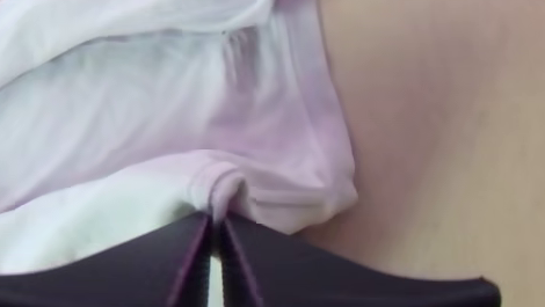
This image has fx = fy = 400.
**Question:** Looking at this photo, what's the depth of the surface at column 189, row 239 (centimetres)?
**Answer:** The surface at column 189, row 239 sits 7.9 cm from the camera.

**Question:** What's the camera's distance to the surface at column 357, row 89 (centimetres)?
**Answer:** Along the camera's viewing axis, the surface at column 357, row 89 is 23.0 cm out.

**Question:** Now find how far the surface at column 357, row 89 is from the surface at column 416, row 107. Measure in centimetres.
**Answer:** The surface at column 416, row 107 and the surface at column 357, row 89 sit about 3.7 cm from each other.

